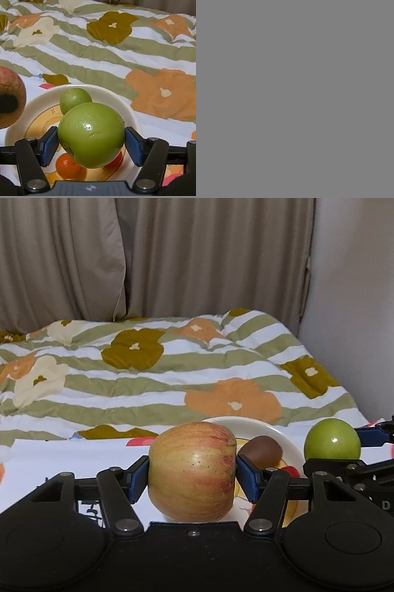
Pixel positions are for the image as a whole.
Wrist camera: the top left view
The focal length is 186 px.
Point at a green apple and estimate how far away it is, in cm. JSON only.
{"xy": [91, 135], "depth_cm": 11.6}
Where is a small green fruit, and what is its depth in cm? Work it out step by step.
Pixel: (75, 99)
Edge pixels: (59, 105), (87, 92)
Apparent span = sqrt((87 - 59)^2 + (105 - 92)^2) = 31 px
True span: about 4.9 cm
Distance = focal length * true span / apparent span = 186 * 4.9 / 31 = 29.4 cm
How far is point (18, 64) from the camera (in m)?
0.780
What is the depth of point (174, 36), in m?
0.819
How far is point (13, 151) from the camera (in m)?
0.088
